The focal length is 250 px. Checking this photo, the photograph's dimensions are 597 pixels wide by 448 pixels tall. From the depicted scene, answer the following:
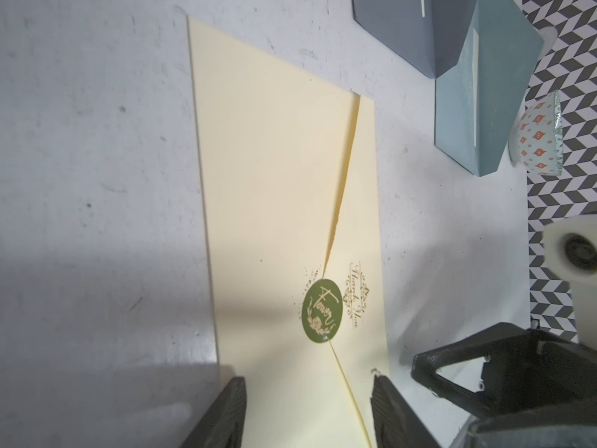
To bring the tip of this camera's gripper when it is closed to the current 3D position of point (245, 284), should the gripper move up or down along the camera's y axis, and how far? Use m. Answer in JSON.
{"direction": "up", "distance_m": 0.033}

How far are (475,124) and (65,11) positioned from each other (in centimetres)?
35.6

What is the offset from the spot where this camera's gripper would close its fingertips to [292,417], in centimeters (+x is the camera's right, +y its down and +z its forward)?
(-0.3, 2.8, 2.0)

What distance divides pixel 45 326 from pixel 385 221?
169mm

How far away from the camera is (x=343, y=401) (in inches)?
5.27

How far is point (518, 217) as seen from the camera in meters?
0.46

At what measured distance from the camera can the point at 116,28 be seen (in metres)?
0.08

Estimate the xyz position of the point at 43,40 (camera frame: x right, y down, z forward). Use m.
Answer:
(-0.067, -0.045, 0.069)

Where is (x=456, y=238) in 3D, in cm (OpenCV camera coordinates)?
(16.2, 1.4, 25.8)

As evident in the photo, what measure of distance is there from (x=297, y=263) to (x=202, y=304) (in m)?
0.05

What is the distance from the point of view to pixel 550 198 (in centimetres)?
53.2

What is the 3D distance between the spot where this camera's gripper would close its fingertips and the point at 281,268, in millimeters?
43

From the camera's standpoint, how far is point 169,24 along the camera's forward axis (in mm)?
91

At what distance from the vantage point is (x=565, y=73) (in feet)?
1.74

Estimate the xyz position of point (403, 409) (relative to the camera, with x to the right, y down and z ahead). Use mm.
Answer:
(31, 51, 70)

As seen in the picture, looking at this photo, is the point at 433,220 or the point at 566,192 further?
the point at 566,192

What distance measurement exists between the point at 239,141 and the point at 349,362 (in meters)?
0.12

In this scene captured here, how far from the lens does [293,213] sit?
0.12 meters

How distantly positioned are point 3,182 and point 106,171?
2.1 centimetres

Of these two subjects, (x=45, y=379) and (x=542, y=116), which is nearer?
(x=45, y=379)

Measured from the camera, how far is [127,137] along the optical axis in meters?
0.08

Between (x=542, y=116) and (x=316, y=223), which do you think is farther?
(x=542, y=116)

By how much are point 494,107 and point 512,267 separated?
0.864 feet

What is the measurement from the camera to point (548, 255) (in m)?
0.15

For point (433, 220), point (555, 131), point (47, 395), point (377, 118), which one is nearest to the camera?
point (47, 395)

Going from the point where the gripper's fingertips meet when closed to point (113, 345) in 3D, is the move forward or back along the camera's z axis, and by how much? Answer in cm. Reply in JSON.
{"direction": "back", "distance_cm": 2.0}

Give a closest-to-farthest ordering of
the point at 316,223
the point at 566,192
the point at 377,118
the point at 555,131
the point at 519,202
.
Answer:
the point at 316,223 < the point at 377,118 < the point at 555,131 < the point at 519,202 < the point at 566,192
